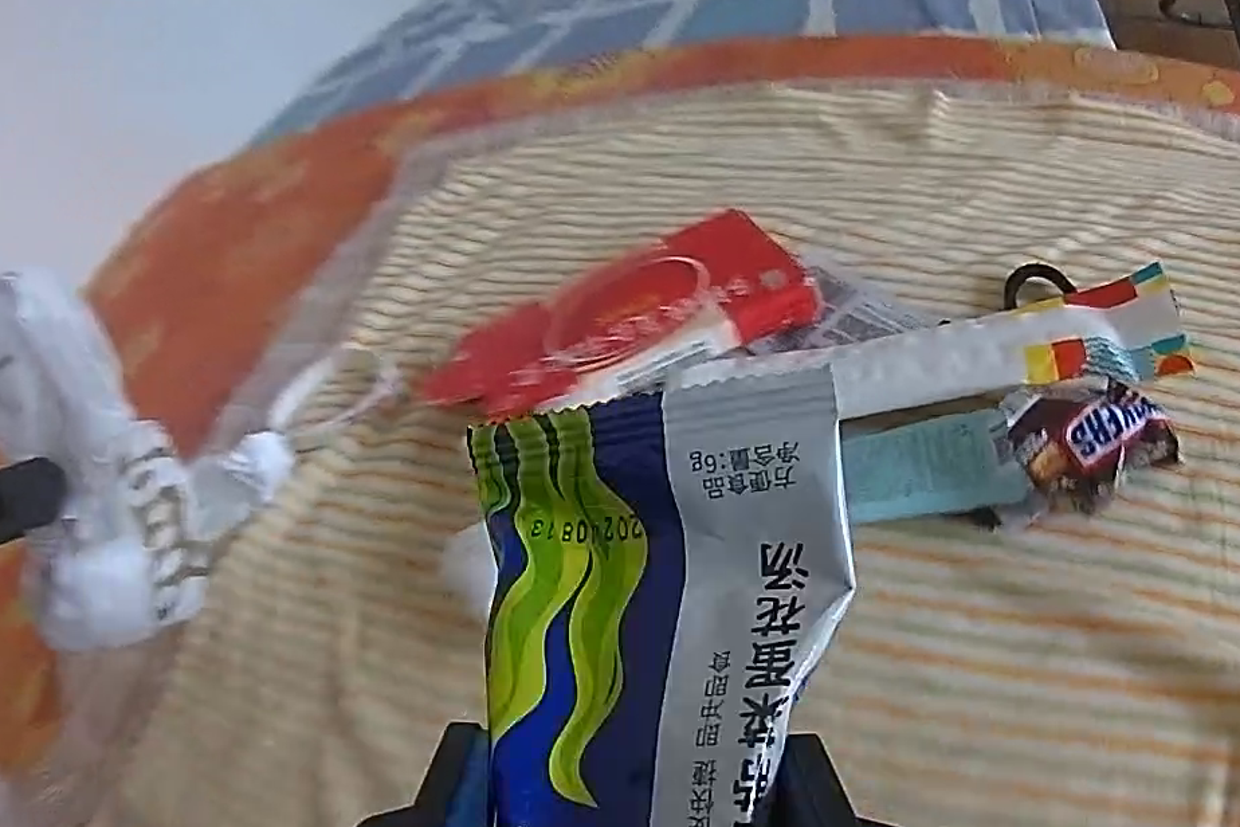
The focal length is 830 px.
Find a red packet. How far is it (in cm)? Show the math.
Location: (631, 310)
Edges: (417, 387), (797, 259)
Size in the image = √((797 - 417)² + (387 - 259)²) = 401 px
Actual size ≈ 16.4 cm
Depth = focal length · actual size / size in the image = 830 · 16.4 / 401 = 33.9 cm
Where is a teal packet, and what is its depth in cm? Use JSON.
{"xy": [926, 465], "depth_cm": 26.0}
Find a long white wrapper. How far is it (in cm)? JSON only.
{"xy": [1005, 353], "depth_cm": 25.8}
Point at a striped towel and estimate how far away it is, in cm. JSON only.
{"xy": [1090, 671], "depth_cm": 21.2}
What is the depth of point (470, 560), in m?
0.28
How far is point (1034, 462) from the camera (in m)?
0.23
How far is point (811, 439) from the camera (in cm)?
11.2
